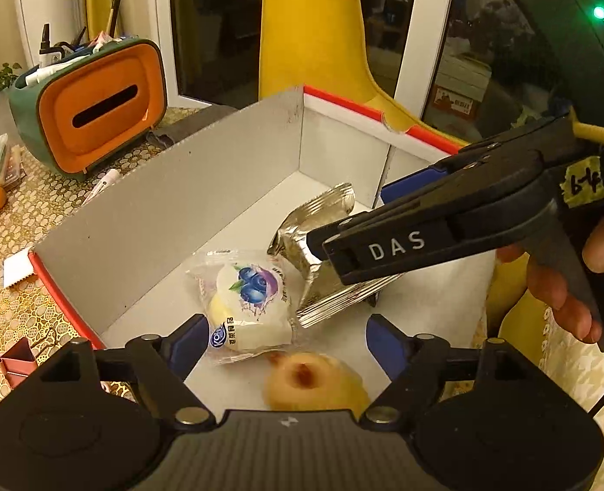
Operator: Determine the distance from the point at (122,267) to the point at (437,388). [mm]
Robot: Around 214 mm.
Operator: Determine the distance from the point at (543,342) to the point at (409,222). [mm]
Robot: Around 516 mm.
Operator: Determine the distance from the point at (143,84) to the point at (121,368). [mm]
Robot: Around 391 mm.
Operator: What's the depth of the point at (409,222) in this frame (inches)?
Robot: Around 4.0 in.
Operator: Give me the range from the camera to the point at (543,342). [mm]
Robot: Around 416 mm.
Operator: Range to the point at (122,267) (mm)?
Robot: Around 208 mm.
